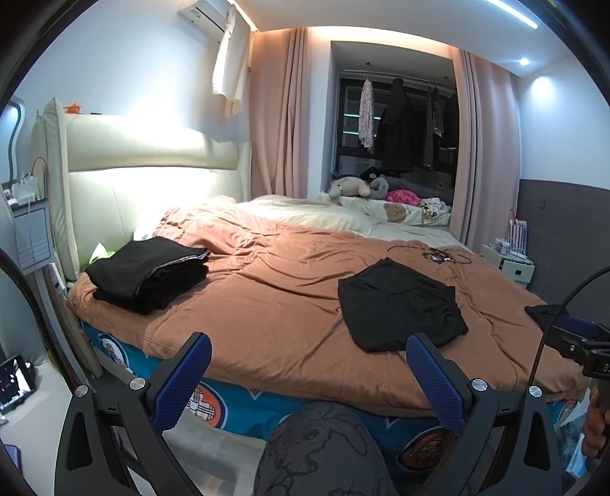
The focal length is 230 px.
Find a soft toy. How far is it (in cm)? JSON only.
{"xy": [346, 186], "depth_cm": 191.6}
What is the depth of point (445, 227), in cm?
177.2
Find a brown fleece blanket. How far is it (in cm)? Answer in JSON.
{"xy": [265, 305], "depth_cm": 53.2}
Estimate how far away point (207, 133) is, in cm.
141.8
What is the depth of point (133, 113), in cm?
78.2
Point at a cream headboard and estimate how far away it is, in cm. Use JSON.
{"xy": [117, 171], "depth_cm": 72.2}
